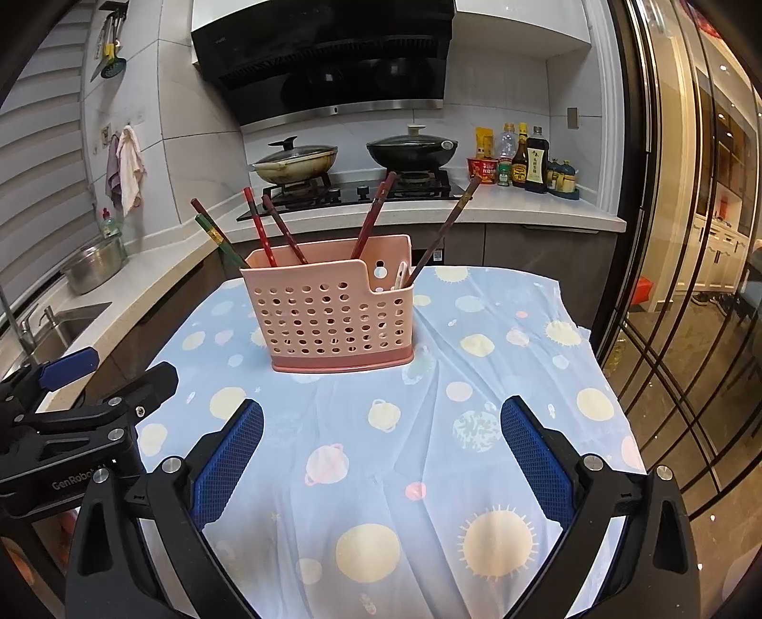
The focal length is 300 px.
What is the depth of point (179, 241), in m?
0.773
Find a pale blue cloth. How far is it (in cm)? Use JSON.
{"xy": [403, 454], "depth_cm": 25.9}
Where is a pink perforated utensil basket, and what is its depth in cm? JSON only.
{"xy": [324, 316], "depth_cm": 31.3}
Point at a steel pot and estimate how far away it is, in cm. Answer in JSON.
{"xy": [297, 164], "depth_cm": 84.4}
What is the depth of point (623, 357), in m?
0.923
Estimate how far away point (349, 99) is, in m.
0.947
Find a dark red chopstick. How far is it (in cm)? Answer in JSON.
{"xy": [247, 190], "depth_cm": 29.9}
